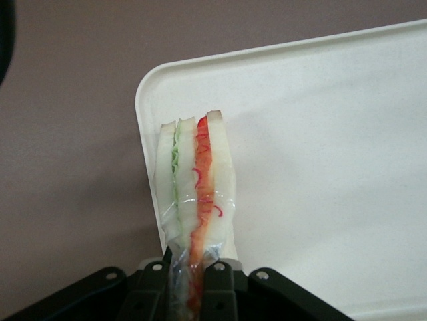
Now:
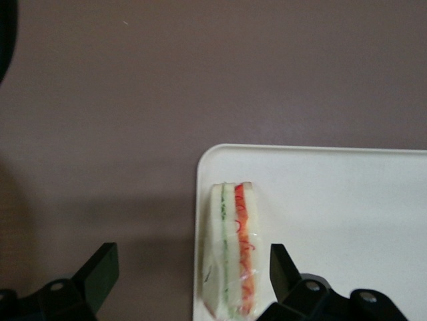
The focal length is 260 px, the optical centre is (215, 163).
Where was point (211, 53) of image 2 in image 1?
out of view
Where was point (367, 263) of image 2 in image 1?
[390, 192]
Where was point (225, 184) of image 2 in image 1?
[179, 121]
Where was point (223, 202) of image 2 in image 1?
[175, 148]
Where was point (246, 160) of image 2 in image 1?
[201, 82]
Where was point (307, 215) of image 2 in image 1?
[300, 143]
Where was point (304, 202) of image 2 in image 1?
[292, 127]
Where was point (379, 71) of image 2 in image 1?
out of view
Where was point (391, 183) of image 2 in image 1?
[414, 75]
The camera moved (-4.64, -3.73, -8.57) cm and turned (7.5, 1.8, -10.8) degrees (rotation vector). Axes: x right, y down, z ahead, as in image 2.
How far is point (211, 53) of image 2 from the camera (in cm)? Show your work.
Same point in image 1: out of view, so can't triangulate
Estimated depth ≈ 32.0 cm
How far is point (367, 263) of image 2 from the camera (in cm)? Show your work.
Same point in image 1: (390, 192)
Lens distortion: small
With the camera's turn undone = (390, 192) rotated by (-7.5, -1.8, 10.8) degrees = (372, 258)
Parallax in x = 372 − 367 = 5 px, too small to triangulate
Estimated depth ≈ 31.6 cm
